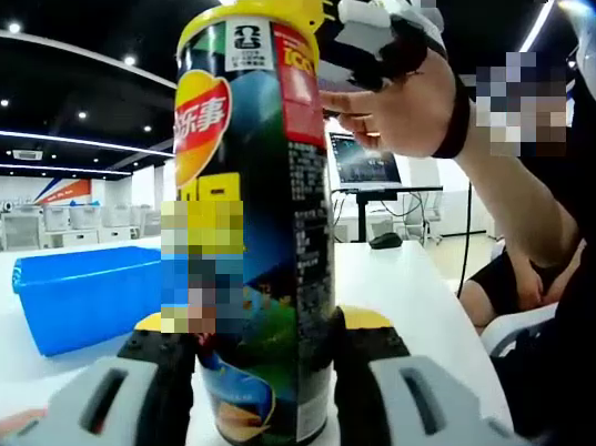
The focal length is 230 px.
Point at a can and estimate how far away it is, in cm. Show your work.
Pixel: (250, 133)
Opposite edges: (189, 224), (331, 221)
Size in the image = √((331 − 189)² + (224 − 221)²) = 142 px
True size ≈ 4.8 cm
Distance = focal length × true size / size in the image = 230 × 4.8 / 142 = 7.8 cm
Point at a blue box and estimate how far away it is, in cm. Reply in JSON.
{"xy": [84, 298], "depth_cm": 15.5}
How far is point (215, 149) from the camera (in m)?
0.073
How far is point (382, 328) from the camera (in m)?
0.074
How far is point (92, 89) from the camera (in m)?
2.627
